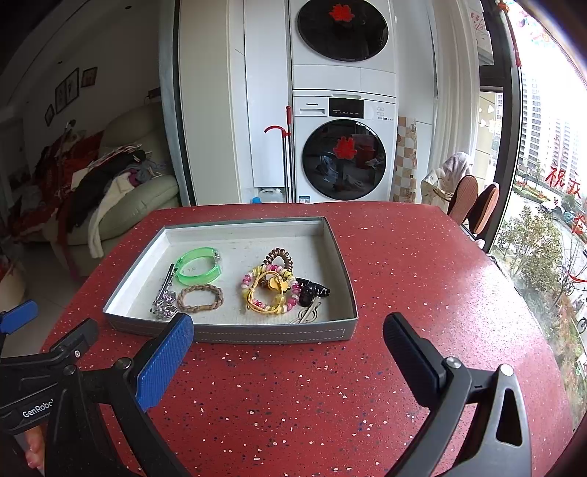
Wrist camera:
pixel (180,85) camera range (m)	0.774
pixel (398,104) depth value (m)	1.073
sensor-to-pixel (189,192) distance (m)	1.116
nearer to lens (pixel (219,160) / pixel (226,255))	pixel (226,255)
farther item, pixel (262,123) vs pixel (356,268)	pixel (262,123)
